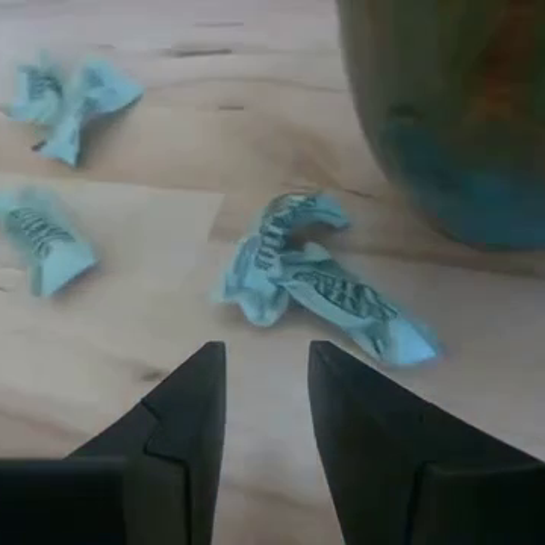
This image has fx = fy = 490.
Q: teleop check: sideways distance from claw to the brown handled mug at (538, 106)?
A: right by 5.0 centimetres
